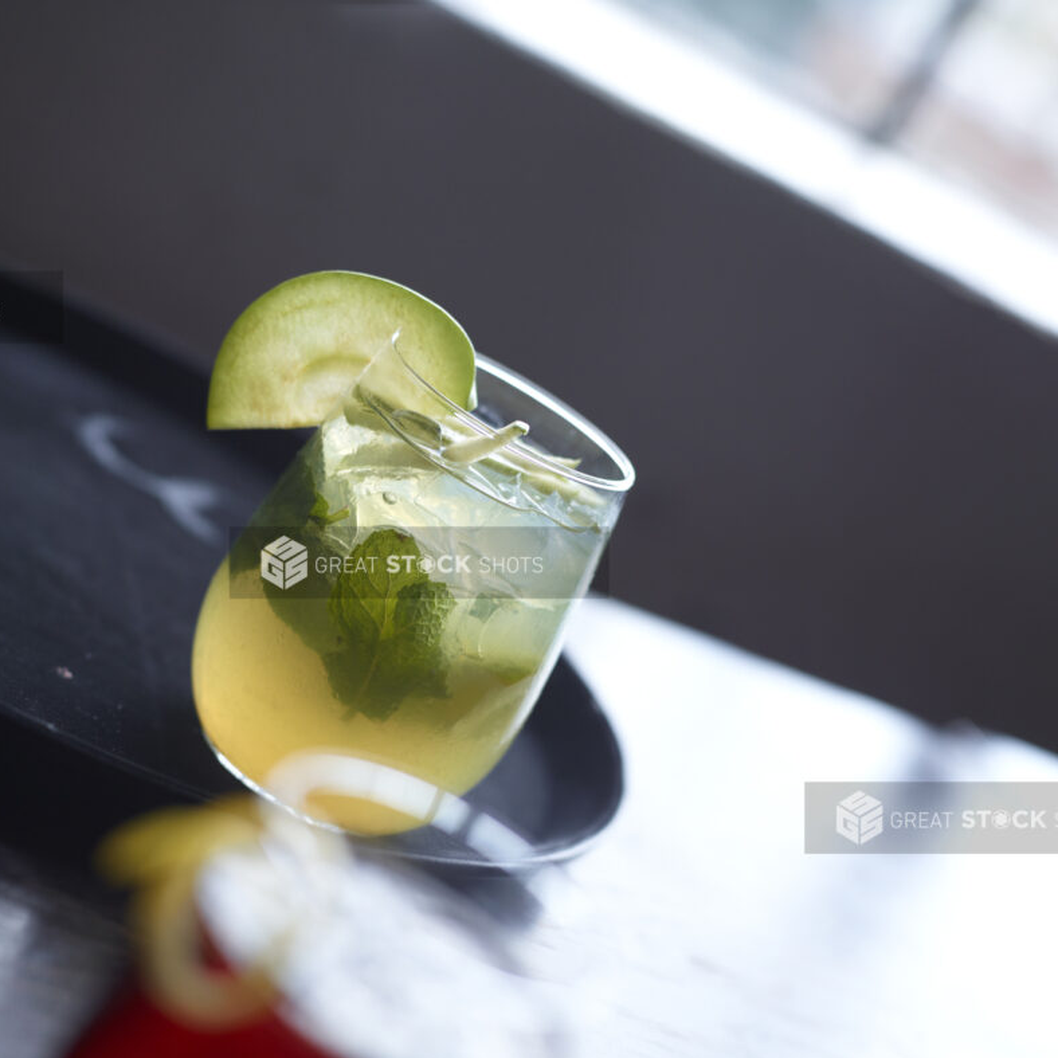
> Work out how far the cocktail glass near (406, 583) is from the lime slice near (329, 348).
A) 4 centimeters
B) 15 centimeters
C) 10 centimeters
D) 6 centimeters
D)
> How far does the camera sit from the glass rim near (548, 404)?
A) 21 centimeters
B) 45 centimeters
B)
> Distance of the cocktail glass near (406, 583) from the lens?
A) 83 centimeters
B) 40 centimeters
B)
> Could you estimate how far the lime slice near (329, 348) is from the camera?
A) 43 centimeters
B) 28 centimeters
A)
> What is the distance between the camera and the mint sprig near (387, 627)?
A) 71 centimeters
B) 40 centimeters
B)
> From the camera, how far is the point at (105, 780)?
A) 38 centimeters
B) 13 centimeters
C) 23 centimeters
A)
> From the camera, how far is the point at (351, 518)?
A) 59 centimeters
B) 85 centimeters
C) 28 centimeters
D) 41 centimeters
D)
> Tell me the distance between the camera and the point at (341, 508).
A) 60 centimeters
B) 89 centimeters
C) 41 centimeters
C)
